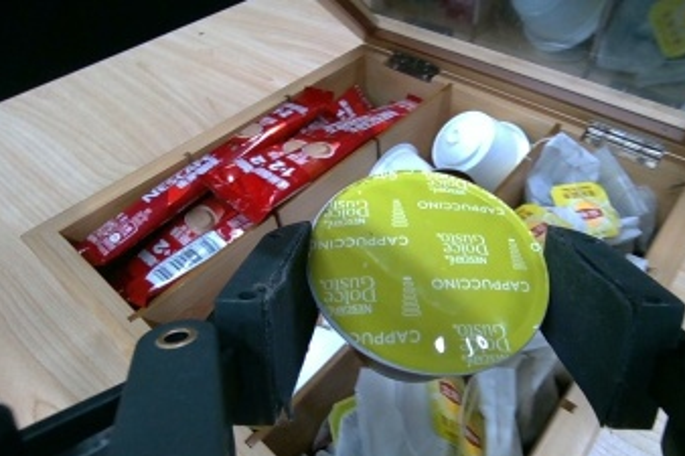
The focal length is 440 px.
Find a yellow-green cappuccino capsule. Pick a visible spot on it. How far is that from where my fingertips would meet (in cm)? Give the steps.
Where the fingertips would meet: pixel (427, 268), depth ≈ 11.2 cm
Yellow-green cappuccino capsule: pixel (426, 270), depth ≈ 8.2 cm
Ahead = object depth - fingertip depth = 8.2 - 11.2 = -3.0 cm
Right of the fingertips ≈ -0.2 cm
Down from the fingertips ≈ -0.1 cm
Distance = √(ahead² + right² + down²) = √((-3.0)² + (-0.2)² + (-0.1)²) = 3.0 cm
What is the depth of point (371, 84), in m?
0.30
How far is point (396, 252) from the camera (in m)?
0.09
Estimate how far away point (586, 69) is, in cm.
22.9
